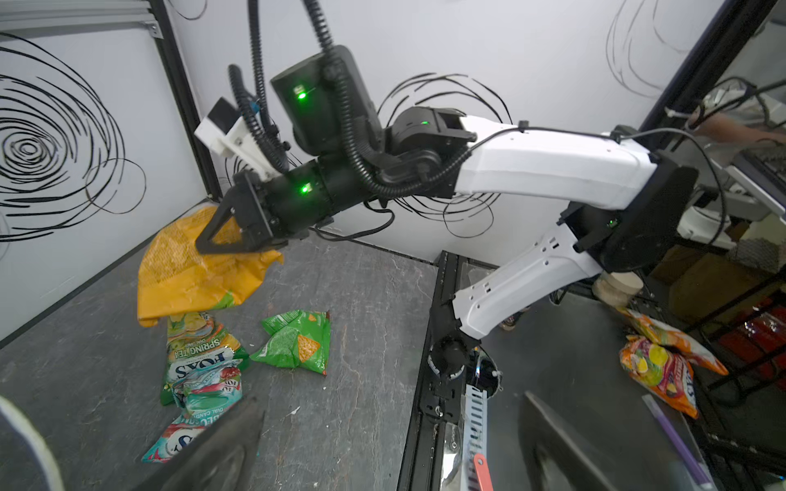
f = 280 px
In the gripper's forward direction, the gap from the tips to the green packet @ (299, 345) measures 0.294 m.
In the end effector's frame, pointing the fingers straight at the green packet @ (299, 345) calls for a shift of 0.159 m left and 0.269 m down.
